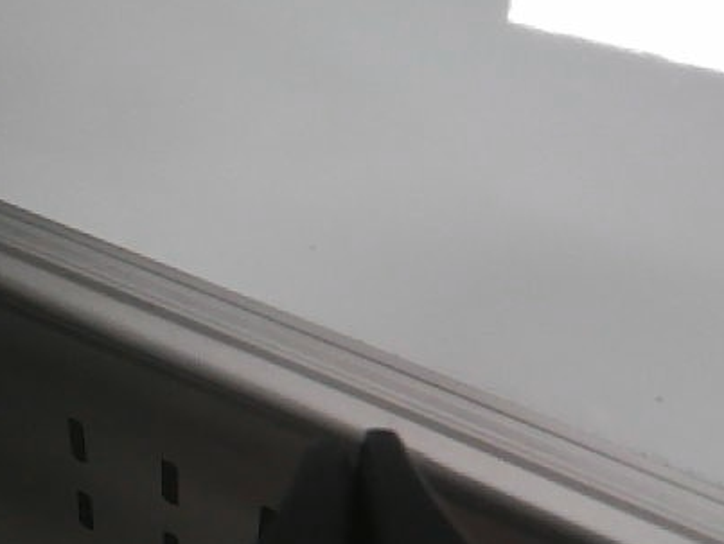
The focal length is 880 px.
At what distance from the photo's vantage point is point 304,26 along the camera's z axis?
0.228 m

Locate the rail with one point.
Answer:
(137, 297)

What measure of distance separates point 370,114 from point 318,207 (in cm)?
2.8

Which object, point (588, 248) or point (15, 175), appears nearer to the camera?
point (588, 248)

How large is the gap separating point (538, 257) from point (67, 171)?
12.0 cm

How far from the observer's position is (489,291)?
19.6cm

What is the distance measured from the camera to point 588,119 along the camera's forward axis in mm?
209

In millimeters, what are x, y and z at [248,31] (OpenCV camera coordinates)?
(-30, -63, 230)

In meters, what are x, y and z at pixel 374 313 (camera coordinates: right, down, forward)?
(0.003, 0.009, 0.200)

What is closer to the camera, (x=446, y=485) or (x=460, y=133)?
(x=446, y=485)

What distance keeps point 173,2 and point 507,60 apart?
9.2 centimetres

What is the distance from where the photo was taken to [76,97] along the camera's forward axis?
0.229m

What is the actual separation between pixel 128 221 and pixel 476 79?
0.305 ft

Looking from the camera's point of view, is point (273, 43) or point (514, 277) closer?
point (514, 277)

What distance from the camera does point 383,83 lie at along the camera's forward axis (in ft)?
0.719

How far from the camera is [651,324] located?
18.8 centimetres

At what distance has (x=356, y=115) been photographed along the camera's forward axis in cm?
21.6

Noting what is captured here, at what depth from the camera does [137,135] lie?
0.730ft
